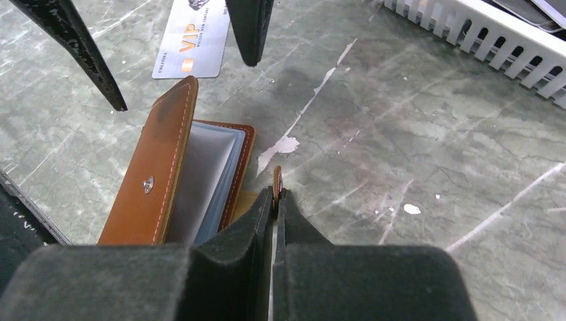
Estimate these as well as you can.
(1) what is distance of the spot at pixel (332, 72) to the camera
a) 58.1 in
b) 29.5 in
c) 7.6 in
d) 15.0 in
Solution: c
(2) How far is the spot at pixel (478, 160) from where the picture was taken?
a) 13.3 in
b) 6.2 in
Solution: b
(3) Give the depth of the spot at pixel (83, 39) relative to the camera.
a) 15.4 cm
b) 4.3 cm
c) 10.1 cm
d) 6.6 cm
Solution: c
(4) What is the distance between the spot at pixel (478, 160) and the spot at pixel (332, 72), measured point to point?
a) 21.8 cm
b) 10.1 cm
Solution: b
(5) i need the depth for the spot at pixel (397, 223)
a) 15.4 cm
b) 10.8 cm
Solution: a
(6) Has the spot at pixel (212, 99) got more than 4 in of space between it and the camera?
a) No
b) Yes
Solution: b
